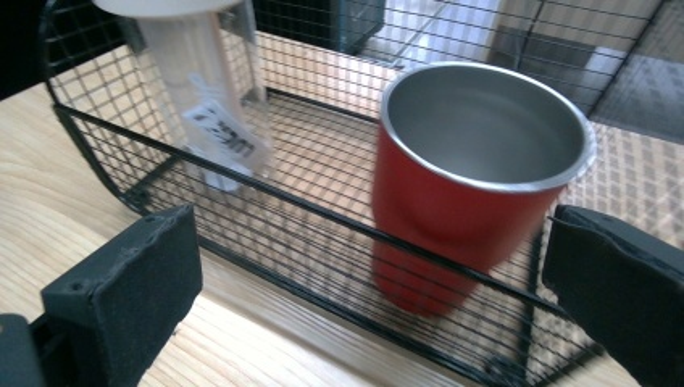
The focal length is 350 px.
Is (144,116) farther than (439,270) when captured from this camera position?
Yes

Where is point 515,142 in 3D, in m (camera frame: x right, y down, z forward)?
(0.091, -0.027, 0.183)

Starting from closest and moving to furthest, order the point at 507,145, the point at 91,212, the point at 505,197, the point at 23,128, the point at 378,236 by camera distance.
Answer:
the point at 505,197 → the point at 378,236 → the point at 507,145 → the point at 91,212 → the point at 23,128

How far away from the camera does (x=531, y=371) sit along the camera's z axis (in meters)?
0.192

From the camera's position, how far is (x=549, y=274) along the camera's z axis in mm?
84

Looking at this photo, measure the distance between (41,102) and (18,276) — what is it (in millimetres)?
241

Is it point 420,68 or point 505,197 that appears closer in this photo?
point 505,197

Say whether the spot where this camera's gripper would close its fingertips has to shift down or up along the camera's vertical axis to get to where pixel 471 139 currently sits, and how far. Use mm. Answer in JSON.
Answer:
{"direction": "up", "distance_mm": 37}

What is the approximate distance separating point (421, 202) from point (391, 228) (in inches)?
1.29

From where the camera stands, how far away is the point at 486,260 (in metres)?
0.154

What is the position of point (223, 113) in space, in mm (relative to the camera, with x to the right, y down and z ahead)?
(-75, -51, 223)

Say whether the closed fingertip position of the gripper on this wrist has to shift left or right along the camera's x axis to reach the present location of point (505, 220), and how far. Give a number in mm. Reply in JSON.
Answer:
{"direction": "right", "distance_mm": 52}

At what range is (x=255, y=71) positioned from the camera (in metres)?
0.231

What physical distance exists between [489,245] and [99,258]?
13.3 centimetres

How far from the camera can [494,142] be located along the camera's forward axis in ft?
0.631

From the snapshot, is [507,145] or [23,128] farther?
[23,128]

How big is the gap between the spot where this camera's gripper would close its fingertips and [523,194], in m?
0.054

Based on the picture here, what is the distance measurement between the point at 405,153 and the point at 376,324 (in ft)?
0.445

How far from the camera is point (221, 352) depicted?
0.707 feet

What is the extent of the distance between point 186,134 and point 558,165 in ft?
0.704

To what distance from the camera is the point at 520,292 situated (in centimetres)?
13.8

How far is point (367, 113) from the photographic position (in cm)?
38.7

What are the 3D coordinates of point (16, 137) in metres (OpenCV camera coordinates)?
(-0.326, -0.056, 0.350)

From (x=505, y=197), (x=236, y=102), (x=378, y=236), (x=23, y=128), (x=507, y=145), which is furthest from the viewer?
(x=23, y=128)

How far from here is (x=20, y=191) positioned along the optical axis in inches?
11.91

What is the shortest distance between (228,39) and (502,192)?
0.168m

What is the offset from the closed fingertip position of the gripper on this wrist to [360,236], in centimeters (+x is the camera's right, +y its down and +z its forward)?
(0.6, 2.7, 16.3)
